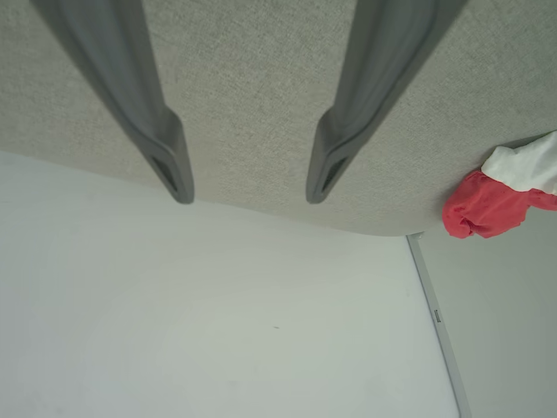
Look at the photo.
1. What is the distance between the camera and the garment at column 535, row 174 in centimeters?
It's about 33.9 cm away.
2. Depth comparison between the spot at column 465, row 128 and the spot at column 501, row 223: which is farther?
The spot at column 501, row 223 is the farther one.
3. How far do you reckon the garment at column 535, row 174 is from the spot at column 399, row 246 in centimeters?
Approximately 72.2 cm.
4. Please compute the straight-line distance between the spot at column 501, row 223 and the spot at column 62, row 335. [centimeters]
It's about 65.1 cm.
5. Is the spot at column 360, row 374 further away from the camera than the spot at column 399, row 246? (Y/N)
N
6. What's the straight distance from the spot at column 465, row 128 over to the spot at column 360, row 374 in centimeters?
Roughly 61.2 cm in a straight line.
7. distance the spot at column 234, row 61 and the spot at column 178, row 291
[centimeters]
~42.5 cm
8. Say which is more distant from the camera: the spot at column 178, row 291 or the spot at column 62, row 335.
It would be the spot at column 178, row 291.
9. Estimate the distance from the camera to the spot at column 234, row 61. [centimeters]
Maybe 20.3 cm.
